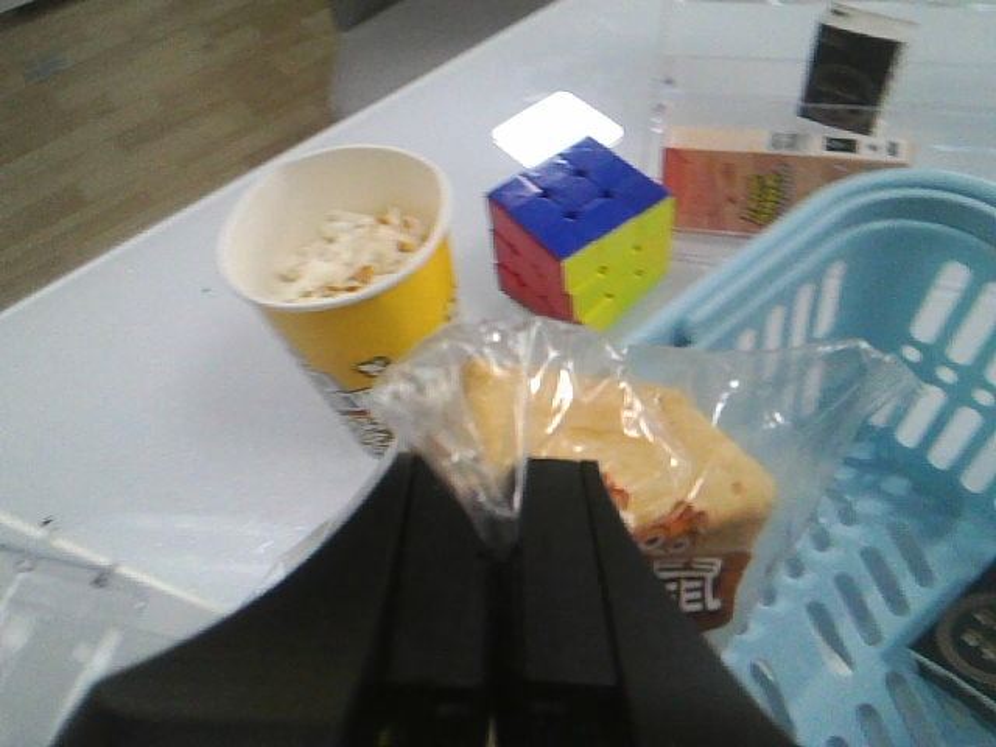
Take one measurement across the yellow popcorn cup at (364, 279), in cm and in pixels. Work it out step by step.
True span: about 10.6 cm
Opposite edges: (288, 343), (450, 209)
Span in pixels = sqrt((450 - 288)^2 + (343 - 209)^2) = 210 px
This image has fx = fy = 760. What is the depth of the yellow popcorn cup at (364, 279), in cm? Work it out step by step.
Distance = focal length * true span / span in pixels = 760 * 10.6 / 210 = 38.4 cm
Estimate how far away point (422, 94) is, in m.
0.765
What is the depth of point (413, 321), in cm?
39.3
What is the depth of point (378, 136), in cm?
73.0
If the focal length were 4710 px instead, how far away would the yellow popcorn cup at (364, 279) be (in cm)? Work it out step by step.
Distance = focal length * true span / span in pixels = 4710 * 10.6 / 210 = 237.7 cm
